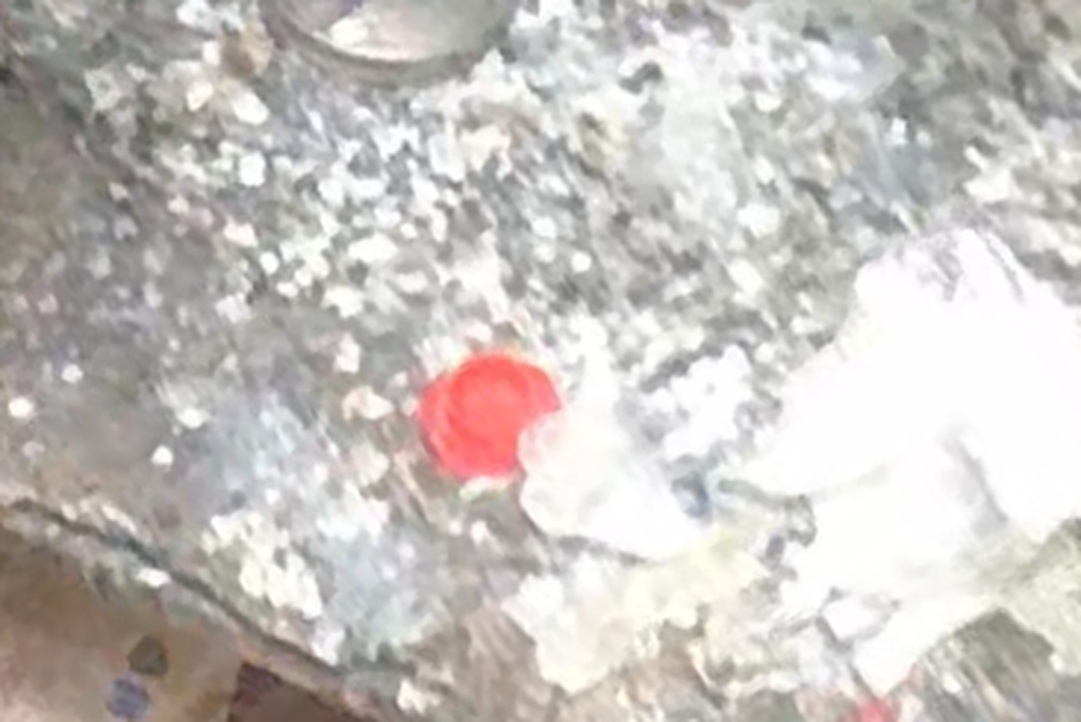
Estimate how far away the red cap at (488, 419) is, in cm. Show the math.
Edge pixels: (417, 407), (560, 407)
Actual size ≈ 4.7 cm
Size in pixels = 560 − 417 = 143 px
Focal length ≈ 1820 px
Depth = focal length × actual size / size in pixels = 1820 × 4.7 / 143 = 59.8 cm
